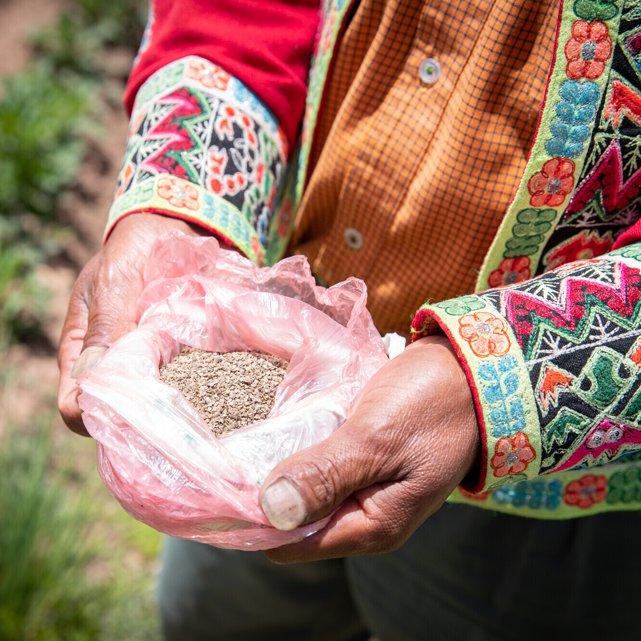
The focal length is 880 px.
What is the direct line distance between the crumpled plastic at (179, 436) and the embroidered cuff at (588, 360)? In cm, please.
22.0 cm
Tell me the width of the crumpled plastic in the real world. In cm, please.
17.7 cm
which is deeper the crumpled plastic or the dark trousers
the dark trousers
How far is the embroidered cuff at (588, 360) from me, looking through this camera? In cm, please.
45.0 cm
